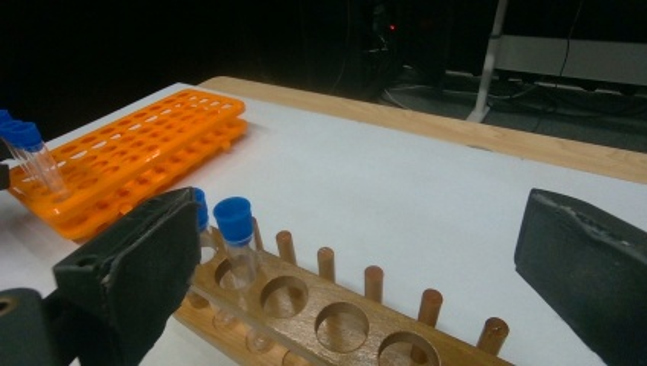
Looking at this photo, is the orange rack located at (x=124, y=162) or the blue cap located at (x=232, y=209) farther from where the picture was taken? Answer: The orange rack.
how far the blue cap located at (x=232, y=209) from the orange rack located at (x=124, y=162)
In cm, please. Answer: Around 25.5 cm.
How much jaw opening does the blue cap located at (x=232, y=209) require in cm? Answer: Around 1.5 cm.
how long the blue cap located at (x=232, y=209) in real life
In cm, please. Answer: Around 2.1 cm.
